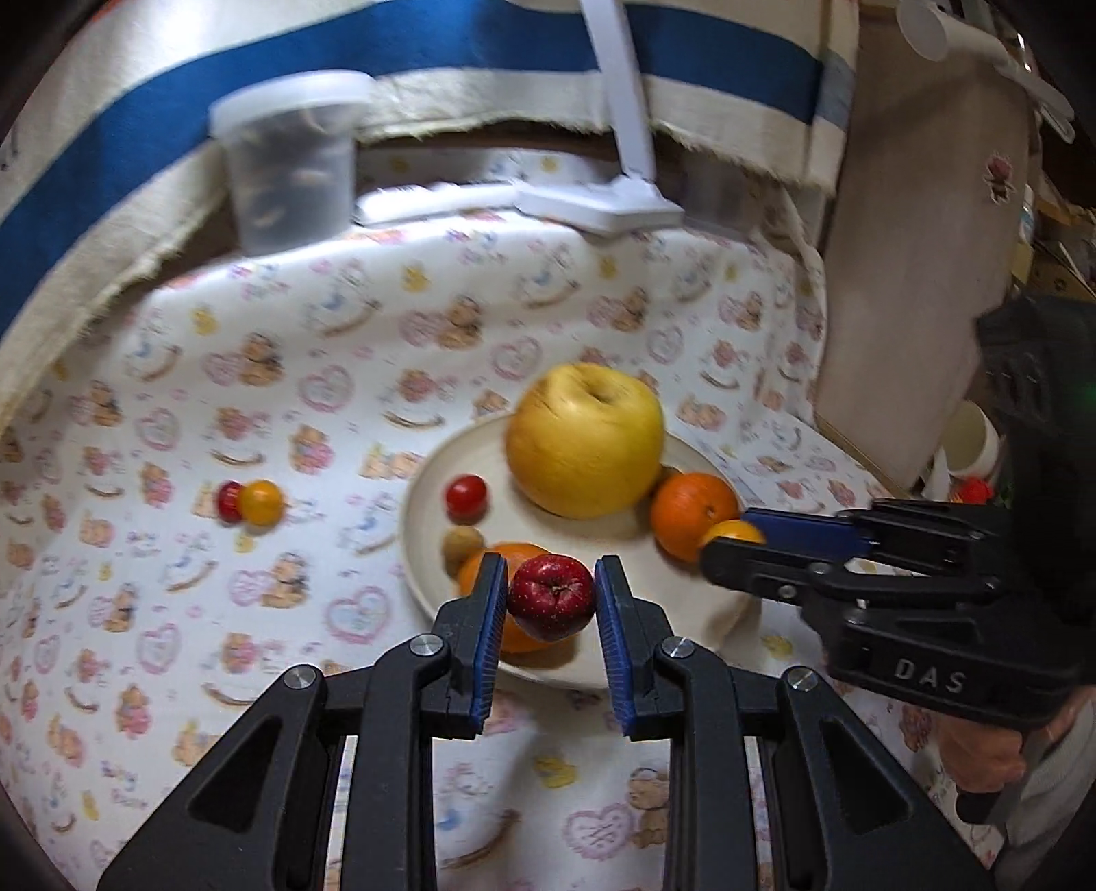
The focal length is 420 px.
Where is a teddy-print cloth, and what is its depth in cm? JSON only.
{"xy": [273, 383], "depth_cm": 22.4}
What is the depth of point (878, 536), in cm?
13.3
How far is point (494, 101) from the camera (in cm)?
23.1
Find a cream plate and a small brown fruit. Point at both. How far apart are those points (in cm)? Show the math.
Cream plate: at (692, 617), depth ≈ 19.4 cm
Small brown fruit: at (460, 546), depth ≈ 20.0 cm
Difference in the image plane ≈ 12.2 cm
Depth difference = 20.0 - 19.4 = 0.6 cm
Total distance = √(difference in the image plane² + depth difference²) = √(12.2² + 0.6²) = 12.2 cm
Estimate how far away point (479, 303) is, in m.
0.254
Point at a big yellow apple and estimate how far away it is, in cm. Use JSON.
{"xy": [586, 438], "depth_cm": 20.0}
